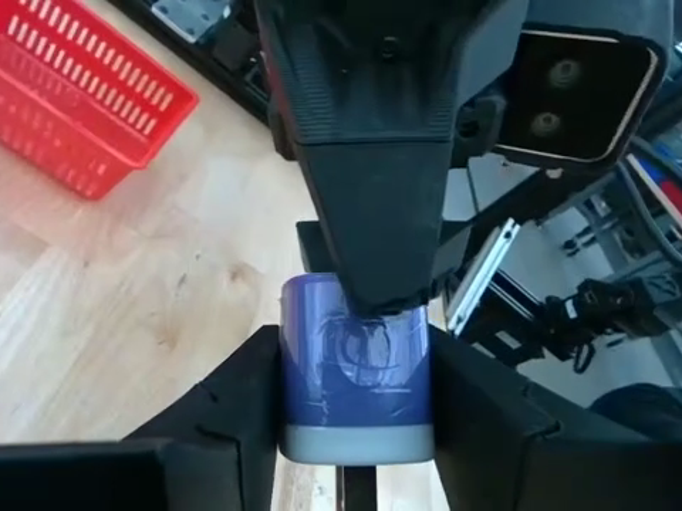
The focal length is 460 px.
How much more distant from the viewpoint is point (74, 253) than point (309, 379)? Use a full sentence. The extra depth of point (74, 253) over point (309, 379) is 178 millimeters.
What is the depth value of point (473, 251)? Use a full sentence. In camera coordinates, point (473, 251) has a depth of 583 millimeters.
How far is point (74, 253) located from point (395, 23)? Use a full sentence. Taking depth into account, point (74, 253) and point (395, 23) are 241 millimeters apart.
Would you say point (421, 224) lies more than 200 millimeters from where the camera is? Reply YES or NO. NO
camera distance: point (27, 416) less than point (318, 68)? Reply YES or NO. NO
